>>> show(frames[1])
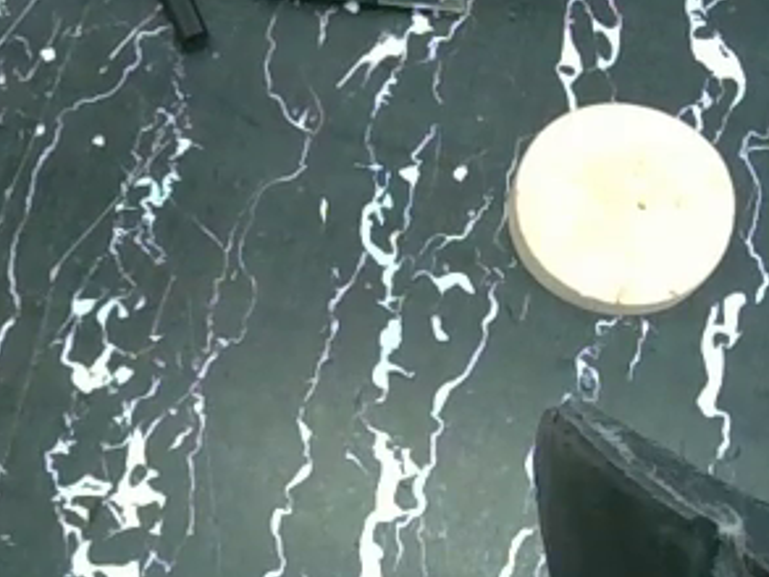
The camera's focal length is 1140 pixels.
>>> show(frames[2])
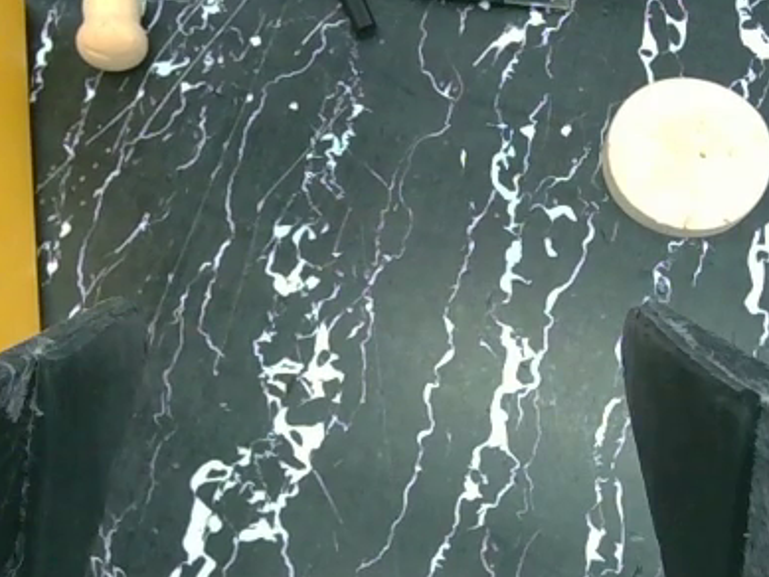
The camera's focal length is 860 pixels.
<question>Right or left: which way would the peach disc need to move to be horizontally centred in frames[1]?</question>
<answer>left</answer>
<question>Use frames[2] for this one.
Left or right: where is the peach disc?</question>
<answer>right</answer>
